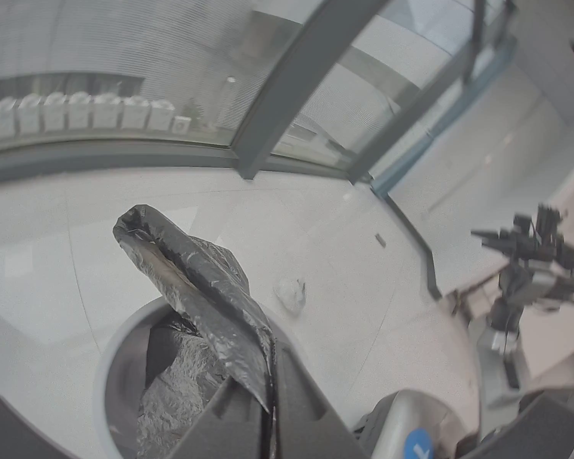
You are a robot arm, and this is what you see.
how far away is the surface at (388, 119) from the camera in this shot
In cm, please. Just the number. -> 160.6
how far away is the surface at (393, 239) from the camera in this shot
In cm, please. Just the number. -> 174.4
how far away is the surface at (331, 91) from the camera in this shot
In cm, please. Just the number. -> 95.9
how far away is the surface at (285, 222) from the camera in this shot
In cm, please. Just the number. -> 81.9
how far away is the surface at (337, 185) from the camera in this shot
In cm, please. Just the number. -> 167.2
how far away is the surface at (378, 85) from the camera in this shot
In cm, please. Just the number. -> 112.6
